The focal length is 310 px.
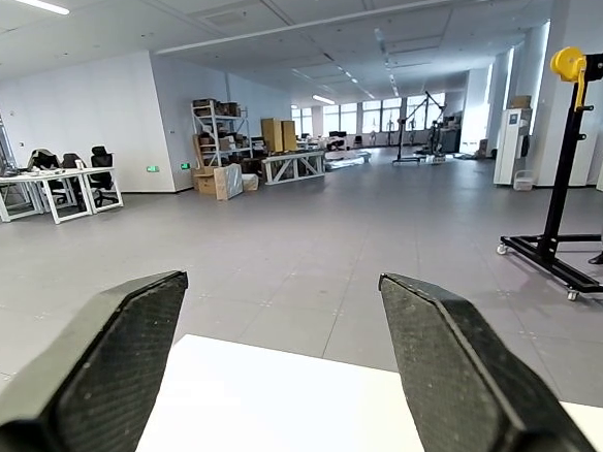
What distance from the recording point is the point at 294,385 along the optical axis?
400 millimetres

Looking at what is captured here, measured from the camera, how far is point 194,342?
19.67 inches

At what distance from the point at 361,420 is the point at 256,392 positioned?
13.6 centimetres

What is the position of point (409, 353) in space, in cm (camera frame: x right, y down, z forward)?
(2.8, 3.4, 8.1)

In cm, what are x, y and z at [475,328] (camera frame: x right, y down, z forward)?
(3.5, 2.1, 6.3)

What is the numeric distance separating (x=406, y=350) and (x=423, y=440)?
0.021 m

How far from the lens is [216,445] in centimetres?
32.0

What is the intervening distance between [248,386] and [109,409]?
38.5cm

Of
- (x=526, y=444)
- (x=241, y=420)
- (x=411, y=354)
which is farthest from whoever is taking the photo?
(x=241, y=420)

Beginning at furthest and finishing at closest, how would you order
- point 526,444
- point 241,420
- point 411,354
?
point 241,420 > point 411,354 > point 526,444

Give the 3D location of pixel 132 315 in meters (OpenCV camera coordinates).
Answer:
(-0.038, 0.020, 0.067)

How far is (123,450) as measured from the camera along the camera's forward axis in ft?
0.214

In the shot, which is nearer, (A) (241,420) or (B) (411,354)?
(B) (411,354)

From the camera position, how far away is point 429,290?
0.249 ft

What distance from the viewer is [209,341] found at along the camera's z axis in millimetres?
503

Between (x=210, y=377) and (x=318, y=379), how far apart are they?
0.151 m

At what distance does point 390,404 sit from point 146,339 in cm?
37.9

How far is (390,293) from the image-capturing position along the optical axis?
0.095 meters

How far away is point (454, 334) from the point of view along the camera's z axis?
0.204ft

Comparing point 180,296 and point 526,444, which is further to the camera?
point 180,296

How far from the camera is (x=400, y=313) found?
0.087 meters
